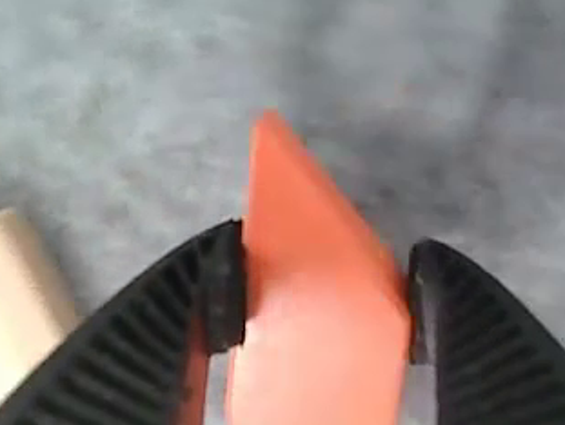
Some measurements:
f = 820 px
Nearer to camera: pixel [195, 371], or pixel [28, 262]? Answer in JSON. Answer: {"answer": "pixel [195, 371]"}
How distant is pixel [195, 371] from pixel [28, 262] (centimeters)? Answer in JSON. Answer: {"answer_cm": 5.4}
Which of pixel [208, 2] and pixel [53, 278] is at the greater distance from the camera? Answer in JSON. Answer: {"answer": "pixel [53, 278]"}
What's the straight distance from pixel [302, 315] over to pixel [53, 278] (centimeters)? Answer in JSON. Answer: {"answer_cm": 4.8}
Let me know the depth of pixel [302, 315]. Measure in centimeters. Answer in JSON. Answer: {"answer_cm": 12.9}
